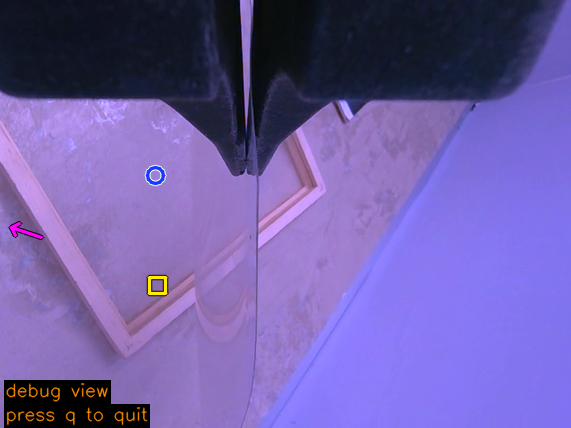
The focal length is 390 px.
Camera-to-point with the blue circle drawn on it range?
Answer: The camera sees the point with the blue circle drawn on it at a depth of 38.8 centimeters.
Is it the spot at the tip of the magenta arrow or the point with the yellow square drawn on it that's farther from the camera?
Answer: Checking the spot at the tip of the magenta arrow against the point with the yellow square drawn on it, the farther from the camera turns out to be the point with the yellow square drawn on it.
